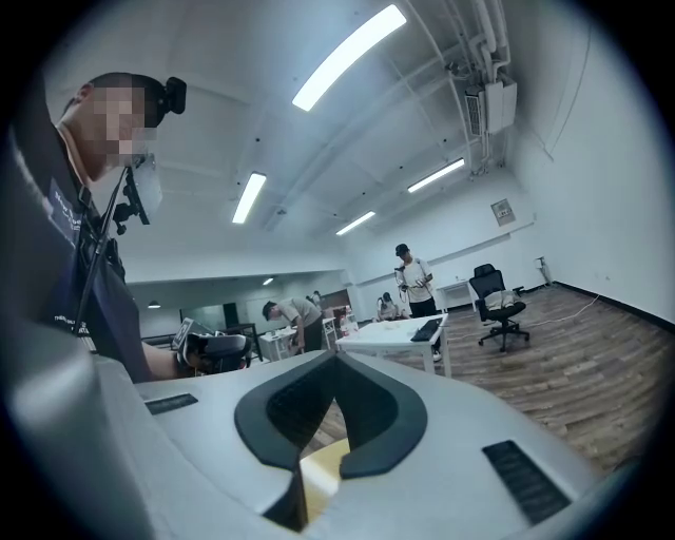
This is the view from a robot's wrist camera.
**Question:** What's the distance from my viewpoint to the surface at (457, 330) in m? No need to be exact. Answer in a sentence.
**Answer:** The range from the camera to the surface at (457, 330) is 2.7 m.

**Question:** Who is nearer to the camera, the surface at (462, 326) or the surface at (295, 266)? Answer in a sentence.
**Answer:** Between the surface at (462, 326) and the surface at (295, 266), the one closer to the camera is the surface at (462, 326).

**Question:** At what distance from the camera does the surface at (247, 204) appear in m? No need to be exact. Answer in a sentence.
**Answer:** In camera coordinates, the surface at (247, 204) has a depth of 2.5 m.

**Question:** Can you tell me which is farther away, the surface at (188, 219) or the surface at (302, 233)? Answer in a sentence.
**Answer:** As for the surface at (188, 219) and the surface at (302, 233), the farther away is the surface at (302, 233).

**Question:** How far into the scene is the surface at (446, 217), counting from the camera in m? No need to be exact. Answer in a sentence.
**Answer:** From where the picture was taken, the surface at (446, 217) is about 4.1 m away.

**Question:** need distance the surface at (446, 217) to the surface at (247, 204)
In m, please. No need to be exact. Answer in a sentence.
**Answer:** Going straight from the surface at (446, 217) to the surface at (247, 204) covers 5.1 m.

**Question:** How much is the distance from the surface at (302, 233) to the surface at (295, 266) in m? No need to be exact. Answer in a sentence.
**Answer:** In the real scene, the surface at (302, 233) and the surface at (295, 266) are separated by 1.3 m, point to point.

